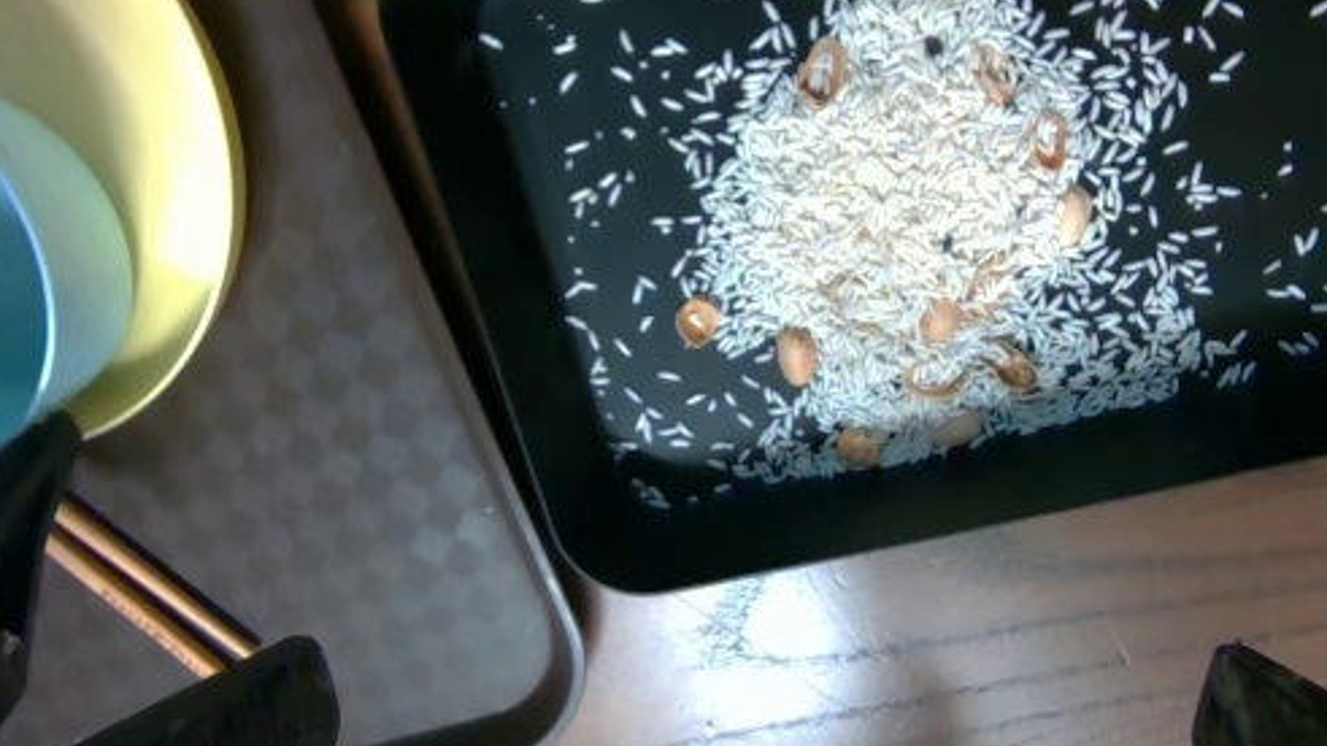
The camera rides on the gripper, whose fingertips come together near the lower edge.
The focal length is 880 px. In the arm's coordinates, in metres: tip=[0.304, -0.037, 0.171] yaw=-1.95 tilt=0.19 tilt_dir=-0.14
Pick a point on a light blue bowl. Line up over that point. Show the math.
Light blue bowl: pixel (1, 312)
Going straight down, the gripper lands at: (783, 374)
Offset right in the image ≈ -0.240 m
Offset up in the image ≈ 0.019 m
Image right, in the arm's axes = (cos(yaw), sin(yaw)) = (cos(-1.95), sin(-1.95)) = (-0.370, -0.929)
Image up, in the arm's axes = (-sin(yaw), cos(yaw)) = (0.929, -0.370)
Move = offset right × image right + offset up × image up = -0.240 × (-0.370, -0.929) + 0.019 × (0.929, -0.370) = (0.106, 0.216) m
Goal = tip + move = (0.304, -0.037) + (0.106, 0.216) = (0.410, 0.179) m
Distance to move = √(0.106² + 0.216²) = 0.241 m
Lined up to begin with (within 0.02 m)? 0.241 ≥ 0.02, so no
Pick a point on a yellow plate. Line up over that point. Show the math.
Yellow plate: pixel (44, 14)
Going straight down, the gripper lands at: (783, 374)
Offset right in the image ≈ -0.216 m
Offset up in the image ≈ 0.105 m
Image right, in the arm's axes = (cos(yaw), sin(yaw)) = (cos(-1.95), sin(-1.95)) = (-0.370, -0.929)
Image up, in the arm's axes = (-sin(yaw), cos(yaw)) = (0.929, -0.370)
Move = offset right × image right + offset up × image up = -0.216 × (-0.370, -0.929) + 0.105 × (0.929, -0.370) = (0.177, 0.162) m
Goal = tip + move = (0.304, -0.037) + (0.177, 0.162) = (0.481, 0.125) m
Distance to move = √(0.177² + 0.162²) = 0.240 m
Lined up to begin with (within 0.02 m)? 0.240 ≥ 0.02, so no
